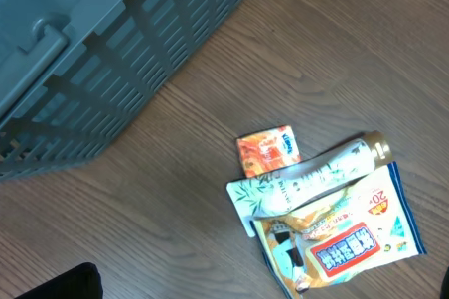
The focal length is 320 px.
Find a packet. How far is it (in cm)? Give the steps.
Pixel: (350, 232)
Edges: (270, 270), (410, 210)
Apparent span = √((410 − 270)² + (270 − 210)²) = 152 px
Physical span ≈ 20.3 cm
Depth = focal length × physical span ÷ apparent span = 320 × 20.3 ÷ 152 = 42.7 cm
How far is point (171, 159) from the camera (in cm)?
43.3
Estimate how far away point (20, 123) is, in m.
0.211
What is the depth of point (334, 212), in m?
0.425
